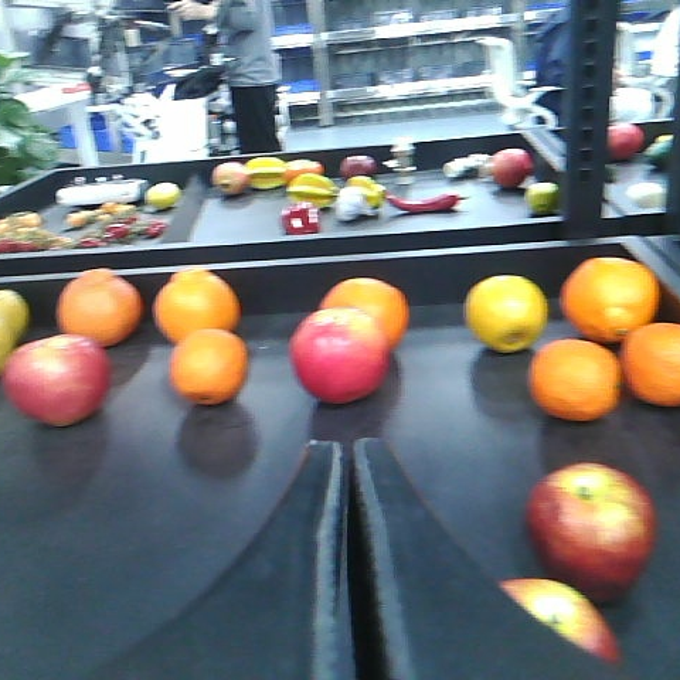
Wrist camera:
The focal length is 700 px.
Which side, left or right, should the arm veer to avoid clipping the lemon?
(A) left (B) right
Answer: A
Were the lemon and the red apple swapped, would the camera then see the red apple to the left or right of the lemon?
(A) left (B) right
Answer: B
Would you be wrong to say the red apple is in neither the centre nor the left of the picture?
(A) yes (B) no
Answer: A
